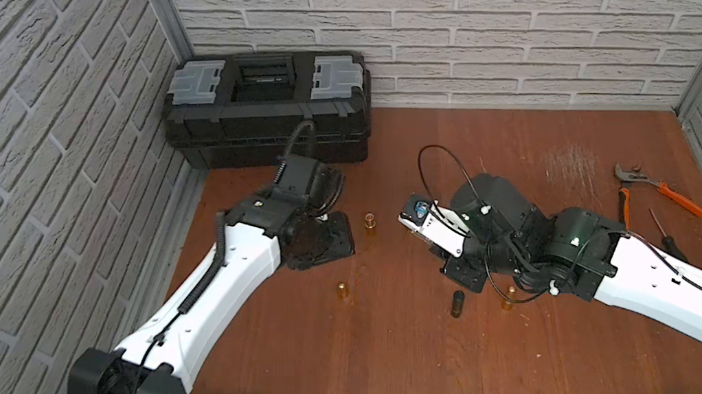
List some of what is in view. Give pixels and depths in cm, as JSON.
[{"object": "black plastic toolbox", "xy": [240, 108], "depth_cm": 99.0}, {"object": "orange handled pliers", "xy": [633, 176], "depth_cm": 108.7}]
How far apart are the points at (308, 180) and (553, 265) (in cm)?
33.0
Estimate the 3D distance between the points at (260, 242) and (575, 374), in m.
0.59
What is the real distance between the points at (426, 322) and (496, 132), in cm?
49.1
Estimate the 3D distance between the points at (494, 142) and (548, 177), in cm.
15.1
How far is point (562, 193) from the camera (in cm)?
108.1
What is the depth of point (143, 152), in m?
0.99
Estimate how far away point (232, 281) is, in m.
0.50
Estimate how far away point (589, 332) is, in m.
0.89
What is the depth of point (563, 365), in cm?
85.1
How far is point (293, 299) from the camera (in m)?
0.92
